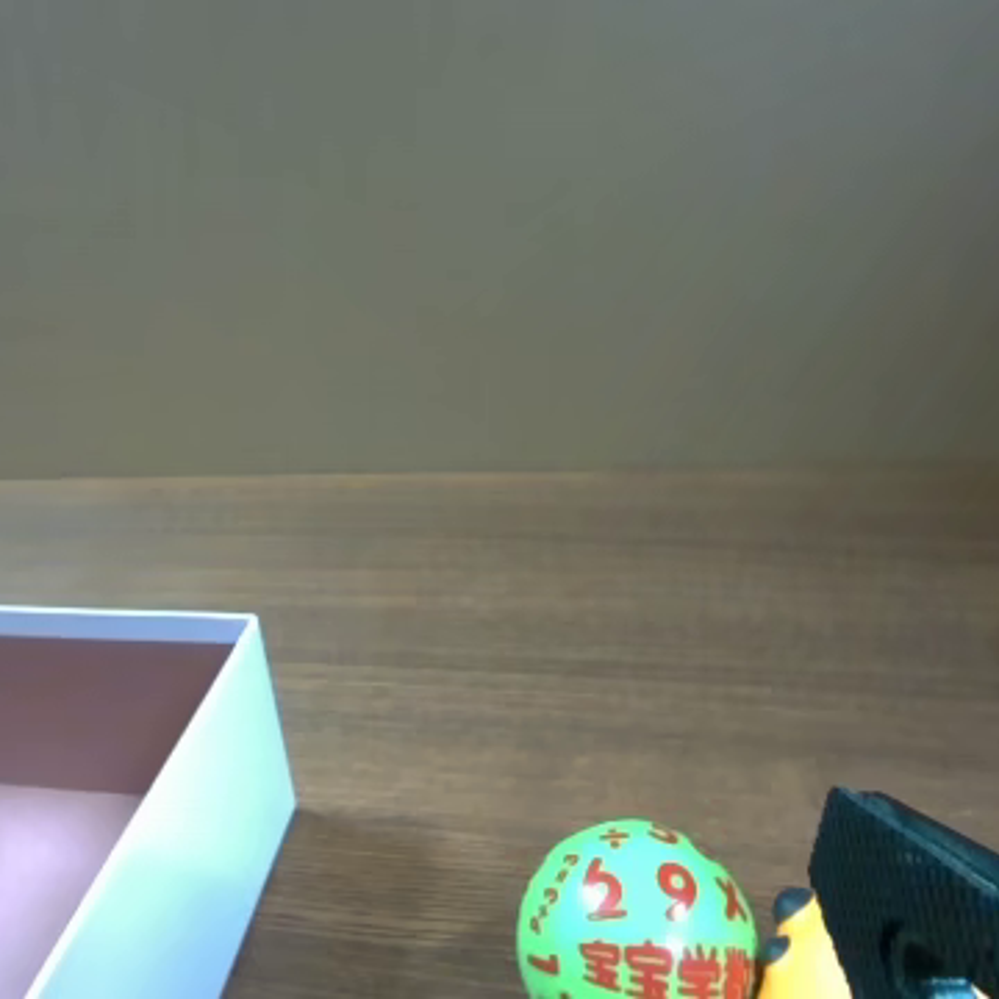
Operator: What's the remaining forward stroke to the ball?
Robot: Estimated 9.1 cm.
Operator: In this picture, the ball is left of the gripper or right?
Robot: The answer is right.
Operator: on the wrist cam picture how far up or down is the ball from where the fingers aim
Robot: Target offset 12.0 cm down.
